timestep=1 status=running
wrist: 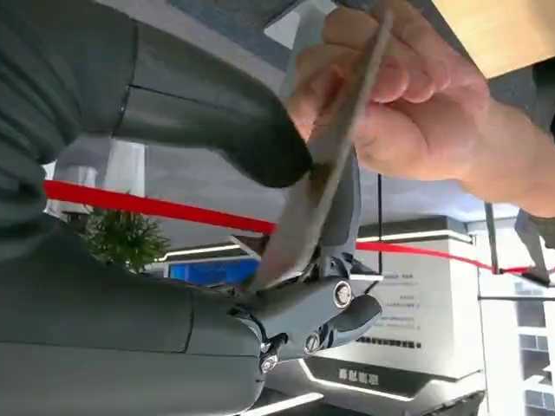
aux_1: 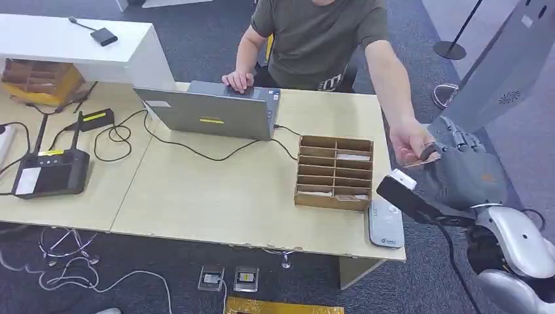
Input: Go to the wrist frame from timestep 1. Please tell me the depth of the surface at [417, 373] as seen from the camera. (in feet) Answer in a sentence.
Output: Relative to the camera, the surface at [417, 373] sits at a depth of 14.8 feet.
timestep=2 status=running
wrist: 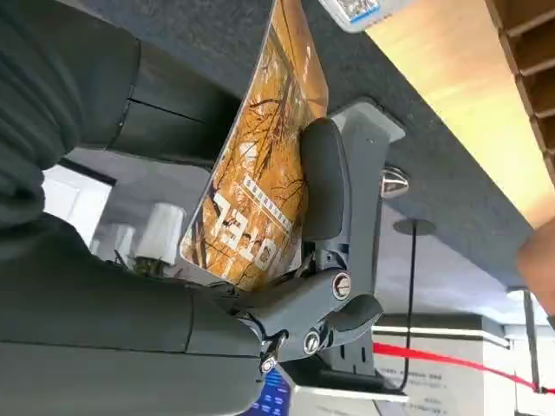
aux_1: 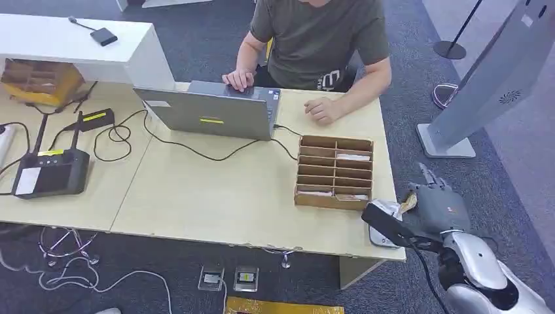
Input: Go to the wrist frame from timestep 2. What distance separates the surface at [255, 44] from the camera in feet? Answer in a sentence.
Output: In camera coordinates, the surface at [255, 44] has a depth of 4.2 feet.
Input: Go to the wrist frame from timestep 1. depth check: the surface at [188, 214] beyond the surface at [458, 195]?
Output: no
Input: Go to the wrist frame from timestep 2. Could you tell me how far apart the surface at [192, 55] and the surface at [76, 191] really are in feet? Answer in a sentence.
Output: The direct distance between the surface at [192, 55] and the surface at [76, 191] works out to 5.2 feet.
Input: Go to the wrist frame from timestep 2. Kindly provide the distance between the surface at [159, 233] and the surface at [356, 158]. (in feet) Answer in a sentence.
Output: As the crow flies, the surface at [159, 233] to the surface at [356, 158] is 6.0 feet.
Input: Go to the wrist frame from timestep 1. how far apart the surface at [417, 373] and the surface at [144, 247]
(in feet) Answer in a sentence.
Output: The surface at [144, 247] lies at a distance from the surface at [417, 373] of about 12.1 feet.
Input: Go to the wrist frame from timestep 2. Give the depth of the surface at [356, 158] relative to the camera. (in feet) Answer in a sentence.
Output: The depth of the surface at [356, 158] is 4.7 feet.
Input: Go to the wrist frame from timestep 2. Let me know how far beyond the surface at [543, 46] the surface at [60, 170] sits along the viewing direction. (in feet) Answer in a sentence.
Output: The front-to-back separation from the surface at [543, 46] back to the surface at [60, 170] is 7.7 feet.
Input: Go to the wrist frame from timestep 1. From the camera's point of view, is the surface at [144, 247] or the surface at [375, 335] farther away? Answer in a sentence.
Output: When the surface at [375, 335] and the surface at [144, 247] are compared by camera distance, the farther is the surface at [375, 335].
